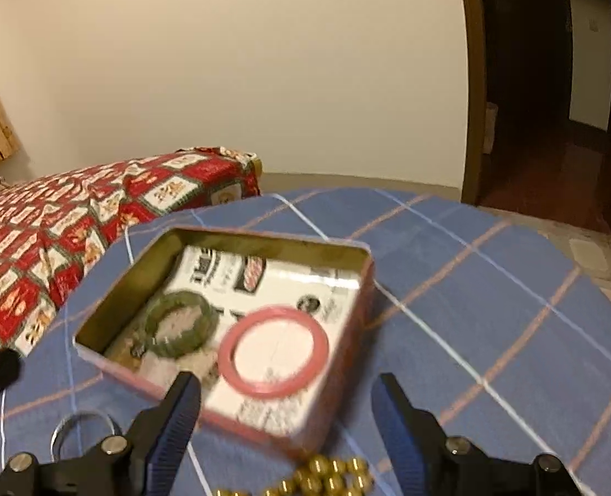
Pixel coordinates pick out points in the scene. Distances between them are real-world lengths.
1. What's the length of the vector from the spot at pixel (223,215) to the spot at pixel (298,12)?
44.3 inches
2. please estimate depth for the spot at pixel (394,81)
45.3 inches
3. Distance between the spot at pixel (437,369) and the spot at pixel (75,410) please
11.1 inches
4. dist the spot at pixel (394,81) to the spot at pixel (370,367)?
48.1 inches
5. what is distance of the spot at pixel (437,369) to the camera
7.9 inches
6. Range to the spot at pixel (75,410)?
8.1 inches
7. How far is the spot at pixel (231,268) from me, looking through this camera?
11.9 inches
